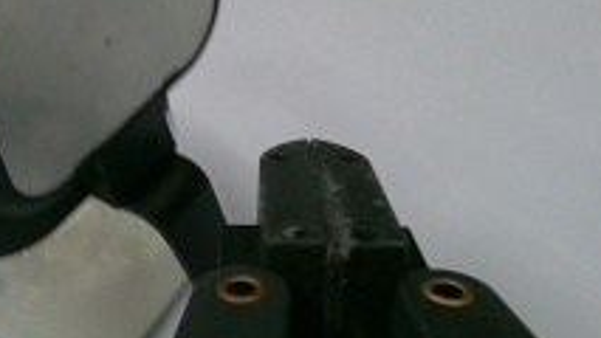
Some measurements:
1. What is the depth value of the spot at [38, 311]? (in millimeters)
156 mm
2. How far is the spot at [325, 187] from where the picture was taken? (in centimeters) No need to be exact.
10 cm
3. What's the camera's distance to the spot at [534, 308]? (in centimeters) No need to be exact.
19 cm
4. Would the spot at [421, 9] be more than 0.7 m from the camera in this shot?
no
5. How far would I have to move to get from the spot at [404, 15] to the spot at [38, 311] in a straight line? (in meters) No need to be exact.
0.23 m
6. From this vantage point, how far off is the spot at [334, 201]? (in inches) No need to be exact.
4 in
